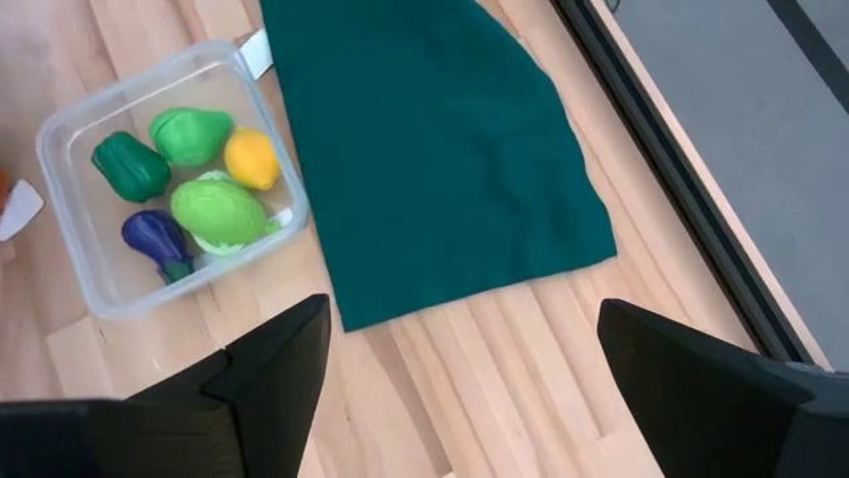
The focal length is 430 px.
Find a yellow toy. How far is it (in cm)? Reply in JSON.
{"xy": [252, 163], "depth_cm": 33.6}
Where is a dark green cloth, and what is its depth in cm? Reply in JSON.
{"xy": [458, 207], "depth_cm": 35.7}
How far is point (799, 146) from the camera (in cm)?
118.9
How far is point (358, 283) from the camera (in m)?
0.352
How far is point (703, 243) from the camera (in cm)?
33.7
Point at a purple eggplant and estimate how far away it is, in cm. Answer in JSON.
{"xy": [151, 233], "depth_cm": 34.1}
